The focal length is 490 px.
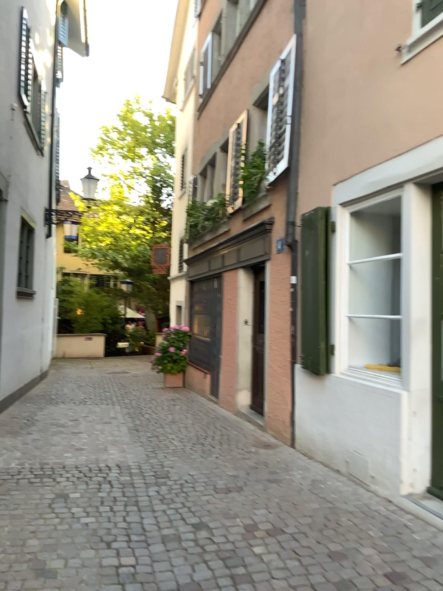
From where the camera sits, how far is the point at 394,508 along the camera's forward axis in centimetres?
335

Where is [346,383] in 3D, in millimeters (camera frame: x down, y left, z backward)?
(793, -1058, -4133)

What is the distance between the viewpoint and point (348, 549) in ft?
9.13

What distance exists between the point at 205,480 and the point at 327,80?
372 cm

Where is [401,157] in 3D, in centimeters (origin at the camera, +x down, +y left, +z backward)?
(-95, -131, -354)

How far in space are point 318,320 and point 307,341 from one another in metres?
0.26

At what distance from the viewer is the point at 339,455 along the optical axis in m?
4.14

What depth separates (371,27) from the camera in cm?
399

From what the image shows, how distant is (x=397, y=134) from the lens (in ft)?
11.9

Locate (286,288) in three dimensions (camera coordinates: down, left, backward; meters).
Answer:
(0.00, -0.67, -4.99)

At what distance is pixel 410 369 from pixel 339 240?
1394 mm

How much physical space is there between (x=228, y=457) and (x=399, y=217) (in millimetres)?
2664

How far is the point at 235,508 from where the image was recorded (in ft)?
11.1

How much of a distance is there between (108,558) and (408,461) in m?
2.12

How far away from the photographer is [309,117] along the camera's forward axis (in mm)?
4824

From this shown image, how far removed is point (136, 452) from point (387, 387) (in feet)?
8.09

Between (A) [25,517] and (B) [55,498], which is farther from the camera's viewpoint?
(B) [55,498]

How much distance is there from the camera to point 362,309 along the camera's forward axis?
445 centimetres

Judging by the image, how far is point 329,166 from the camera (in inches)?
176
